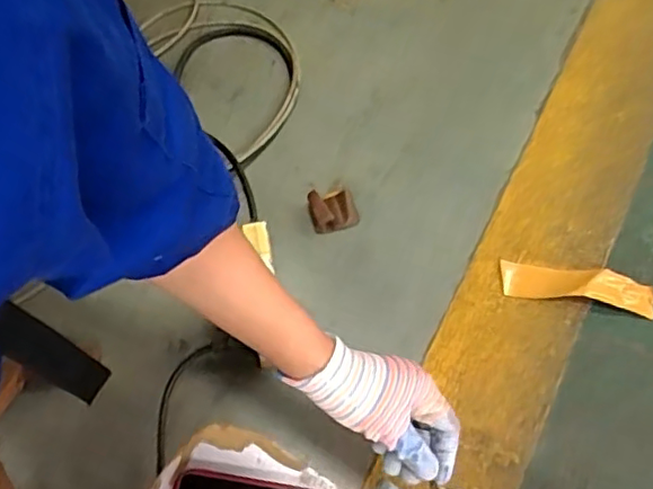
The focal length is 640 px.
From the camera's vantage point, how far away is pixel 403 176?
91.7 centimetres

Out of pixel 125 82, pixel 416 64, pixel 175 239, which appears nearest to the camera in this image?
pixel 125 82

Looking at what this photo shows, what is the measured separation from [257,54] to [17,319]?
72.9 cm

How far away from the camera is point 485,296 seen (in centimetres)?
86.8

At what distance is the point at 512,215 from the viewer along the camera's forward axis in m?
0.919

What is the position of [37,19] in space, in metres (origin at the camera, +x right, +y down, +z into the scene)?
(-0.081, -0.063, 0.177)

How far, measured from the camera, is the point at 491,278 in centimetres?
88.0

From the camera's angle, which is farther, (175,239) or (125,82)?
(175,239)

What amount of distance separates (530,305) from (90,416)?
0.581 m

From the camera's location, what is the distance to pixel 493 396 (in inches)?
32.05

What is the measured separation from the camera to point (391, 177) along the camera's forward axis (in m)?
0.921

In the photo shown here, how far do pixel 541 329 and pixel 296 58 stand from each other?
1.833 ft

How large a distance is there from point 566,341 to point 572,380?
49mm

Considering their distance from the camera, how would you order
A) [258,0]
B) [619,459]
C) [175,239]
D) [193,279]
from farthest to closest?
[258,0] → [619,459] → [193,279] → [175,239]

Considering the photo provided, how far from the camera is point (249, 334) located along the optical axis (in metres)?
0.448

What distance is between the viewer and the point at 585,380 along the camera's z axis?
0.829 m

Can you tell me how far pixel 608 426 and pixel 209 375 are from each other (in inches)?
19.54

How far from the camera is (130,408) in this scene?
79.5cm

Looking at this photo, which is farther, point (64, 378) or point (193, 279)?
point (64, 378)

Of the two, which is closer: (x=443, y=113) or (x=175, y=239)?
(x=175, y=239)

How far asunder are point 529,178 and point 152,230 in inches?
29.59

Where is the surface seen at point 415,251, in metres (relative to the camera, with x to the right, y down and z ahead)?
(0.121, 0.010, 0.881)

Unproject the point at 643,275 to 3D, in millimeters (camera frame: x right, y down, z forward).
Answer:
(430, 42, 894)
